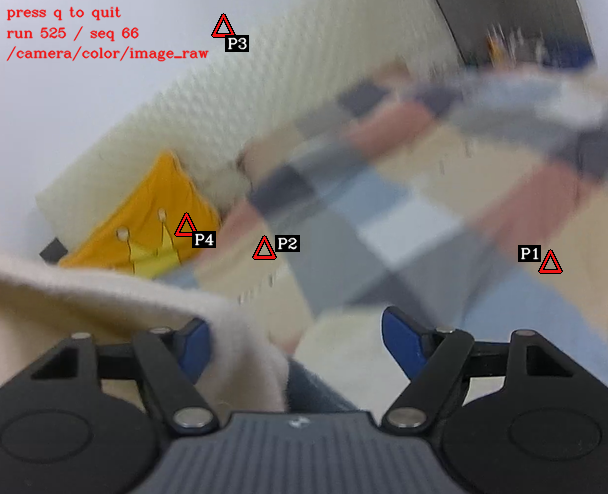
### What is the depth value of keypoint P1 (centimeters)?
Around 41.3 cm

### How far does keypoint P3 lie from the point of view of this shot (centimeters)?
Around 116.0 cm

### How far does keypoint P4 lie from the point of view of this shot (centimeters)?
Around 118.0 cm

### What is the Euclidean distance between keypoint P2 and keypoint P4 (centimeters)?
Around 39.1 cm

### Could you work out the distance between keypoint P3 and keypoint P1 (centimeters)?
Around 130.6 cm

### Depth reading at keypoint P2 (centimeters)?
Around 93.3 cm

